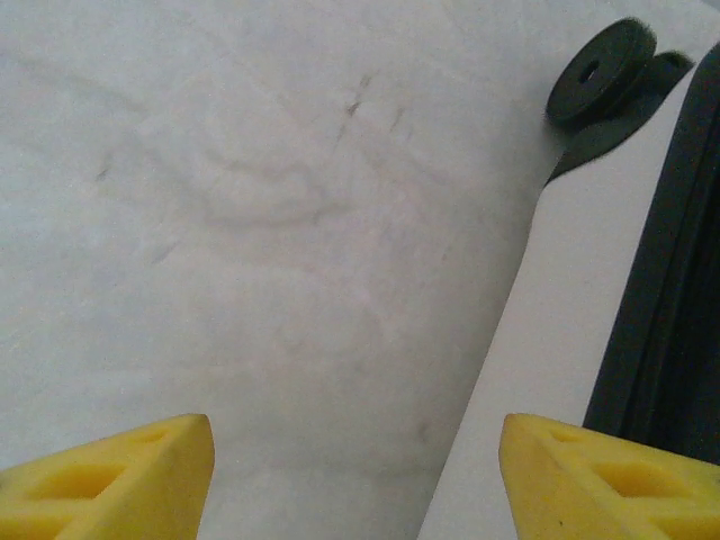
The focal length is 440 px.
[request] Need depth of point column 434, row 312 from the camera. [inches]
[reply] 8.5 in.
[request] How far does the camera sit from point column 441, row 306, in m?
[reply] 0.216 m.
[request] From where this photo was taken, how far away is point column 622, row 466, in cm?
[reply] 7.0 cm.
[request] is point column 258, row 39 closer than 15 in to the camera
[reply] Yes.
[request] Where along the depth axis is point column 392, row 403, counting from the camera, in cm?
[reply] 20.2 cm.
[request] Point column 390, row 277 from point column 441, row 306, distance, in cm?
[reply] 3.0 cm.
